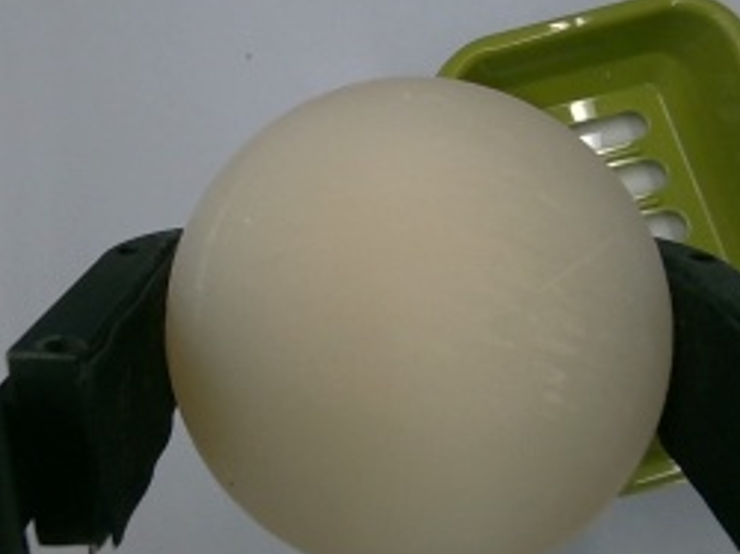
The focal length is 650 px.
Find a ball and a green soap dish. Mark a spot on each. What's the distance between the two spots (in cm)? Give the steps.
Ball: pixel (421, 309), depth ≈ 7.3 cm
Green soap dish: pixel (643, 69), depth ≈ 20.2 cm
Difference across the image ≈ 10.4 cm
Depth difference = 20.2 − 7.3 = 12.9 cm
Total distance = √(difference across the image² + depth difference²) = √(10.4² + 12.9²) = 16.6 cm
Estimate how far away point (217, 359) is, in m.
0.08
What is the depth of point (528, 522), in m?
0.07
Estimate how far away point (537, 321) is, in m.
0.07
